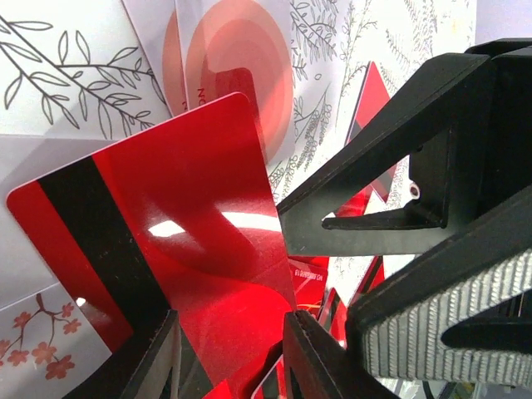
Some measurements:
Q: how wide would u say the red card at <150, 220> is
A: Around 5.1 cm.
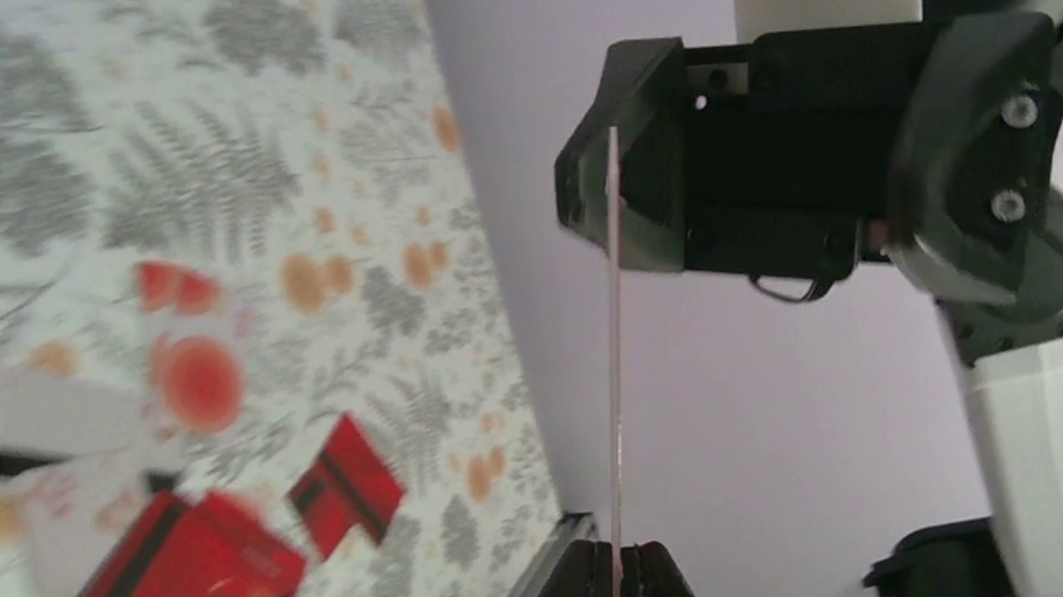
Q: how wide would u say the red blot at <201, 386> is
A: Around 4.4 cm.
